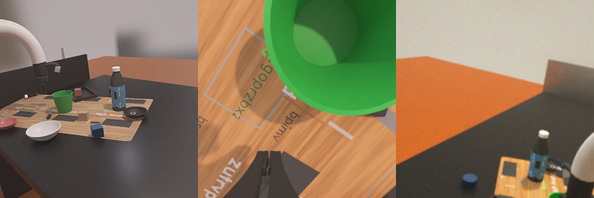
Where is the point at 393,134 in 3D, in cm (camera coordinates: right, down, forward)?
(10.3, 3.8, 19.2)

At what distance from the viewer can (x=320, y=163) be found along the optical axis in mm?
199

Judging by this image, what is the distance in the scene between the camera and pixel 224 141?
0.602ft

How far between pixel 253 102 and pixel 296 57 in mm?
67

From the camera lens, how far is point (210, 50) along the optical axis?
0.507ft

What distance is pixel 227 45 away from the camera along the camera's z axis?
15.4 cm

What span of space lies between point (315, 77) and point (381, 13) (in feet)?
0.200

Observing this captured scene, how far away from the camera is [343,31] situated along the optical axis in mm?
153

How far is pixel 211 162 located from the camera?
19.1cm

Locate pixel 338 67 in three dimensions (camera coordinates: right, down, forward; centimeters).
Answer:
(3.5, -2.6, 15.0)

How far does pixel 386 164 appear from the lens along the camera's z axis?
0.671 ft

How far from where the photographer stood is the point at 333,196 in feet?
0.706

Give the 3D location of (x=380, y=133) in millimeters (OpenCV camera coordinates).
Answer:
(89, 37, 191)

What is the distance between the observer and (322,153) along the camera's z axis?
7.68 inches

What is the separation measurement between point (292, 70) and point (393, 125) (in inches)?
5.62

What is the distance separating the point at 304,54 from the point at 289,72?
68 millimetres
